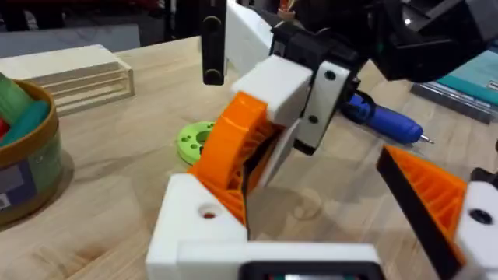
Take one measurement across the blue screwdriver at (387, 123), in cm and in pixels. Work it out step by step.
Physical span: about 4.8 cm
Edge pixels: (382, 134), (395, 111)
Span in pixels = sqrt((395 - 382)^2 + (134 - 111)^2) = 26 px
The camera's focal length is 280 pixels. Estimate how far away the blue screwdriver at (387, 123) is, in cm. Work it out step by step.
Depth = focal length * physical span / span in pixels = 280 * 4.8 / 26 = 51.7 cm
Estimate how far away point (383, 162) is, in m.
0.164
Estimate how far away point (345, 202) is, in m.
0.389
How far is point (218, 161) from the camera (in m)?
0.139
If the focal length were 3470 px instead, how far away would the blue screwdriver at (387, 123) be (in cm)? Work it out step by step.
Depth = focal length * physical span / span in pixels = 3470 * 4.8 / 26 = 640.6 cm
